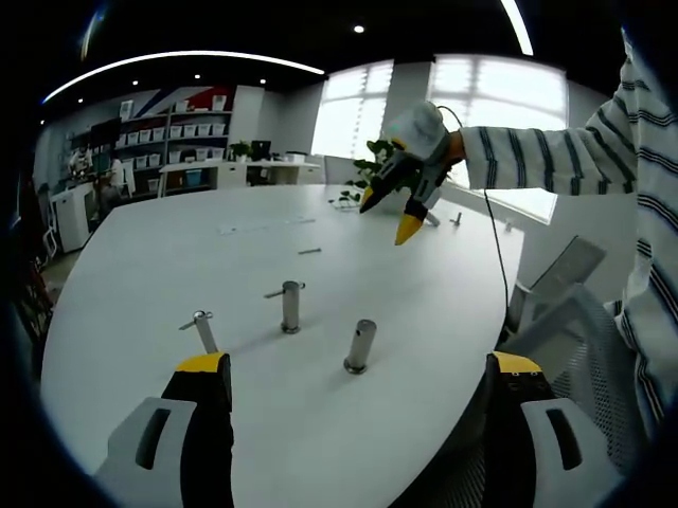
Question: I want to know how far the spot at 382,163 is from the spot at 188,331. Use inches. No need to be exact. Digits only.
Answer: 36

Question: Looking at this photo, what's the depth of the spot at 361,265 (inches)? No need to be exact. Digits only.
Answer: 18

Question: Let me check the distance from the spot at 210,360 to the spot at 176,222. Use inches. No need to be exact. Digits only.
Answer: 25

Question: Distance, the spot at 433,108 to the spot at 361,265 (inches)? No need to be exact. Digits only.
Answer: 13

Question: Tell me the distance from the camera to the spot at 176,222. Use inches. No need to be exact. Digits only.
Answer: 19

